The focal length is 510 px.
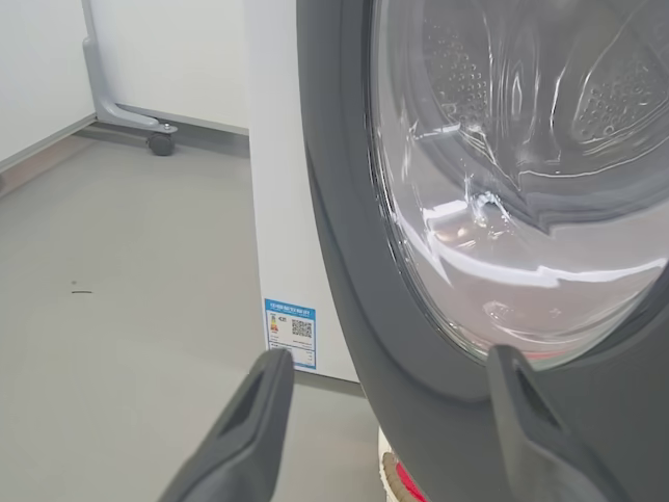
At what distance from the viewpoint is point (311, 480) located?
52.6 cm

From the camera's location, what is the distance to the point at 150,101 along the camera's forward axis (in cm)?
106.1

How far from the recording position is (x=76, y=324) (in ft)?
2.111

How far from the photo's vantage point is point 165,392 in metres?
0.588

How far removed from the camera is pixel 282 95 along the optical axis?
0.444 m

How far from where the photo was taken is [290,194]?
19.43 inches

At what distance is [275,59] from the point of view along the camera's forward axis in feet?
1.403

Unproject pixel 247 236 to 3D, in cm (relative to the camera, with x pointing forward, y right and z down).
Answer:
(83.2, -13.6, -2.3)

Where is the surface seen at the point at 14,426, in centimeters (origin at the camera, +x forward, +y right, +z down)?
(53.2, -32.4, 17.8)

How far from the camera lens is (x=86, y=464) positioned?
512 millimetres

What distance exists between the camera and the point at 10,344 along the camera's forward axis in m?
0.607
